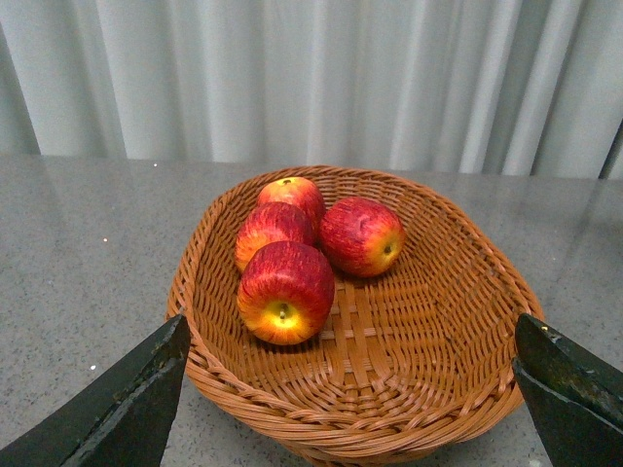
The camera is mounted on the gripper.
Operator: Compare the depth of the wicker basket near (437, 390) and the point at (189, 101); which is closer to the camera?
Robot: The wicker basket near (437, 390).
Operator: Range to the point at (565, 148)?
Robot: 64.3 centimeters.
Operator: The point at (278, 294) — depth?
Robot: 24.4 centimeters.
